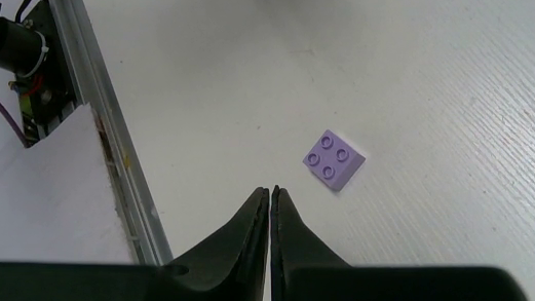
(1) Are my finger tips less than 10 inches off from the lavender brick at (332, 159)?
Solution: yes
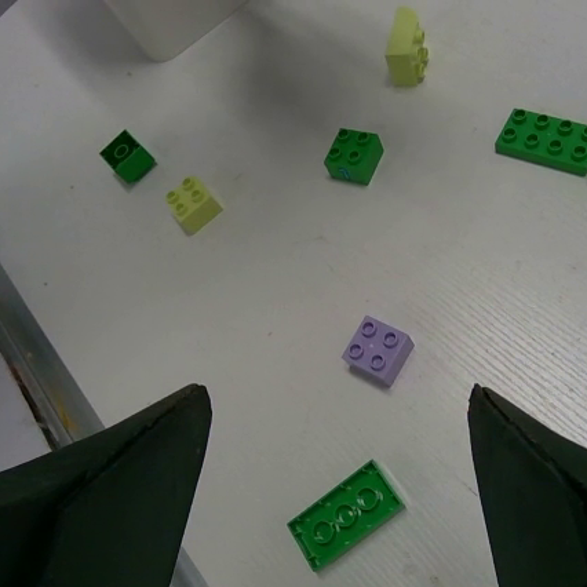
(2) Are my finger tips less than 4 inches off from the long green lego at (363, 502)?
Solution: no
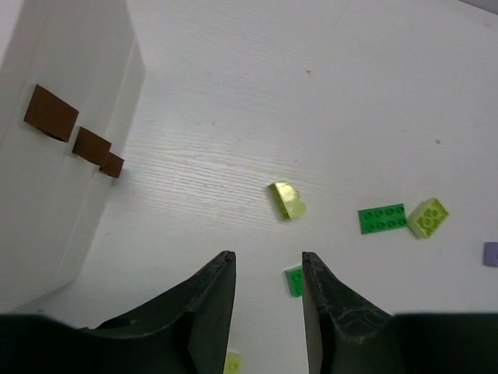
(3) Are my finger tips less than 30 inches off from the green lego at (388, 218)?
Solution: yes
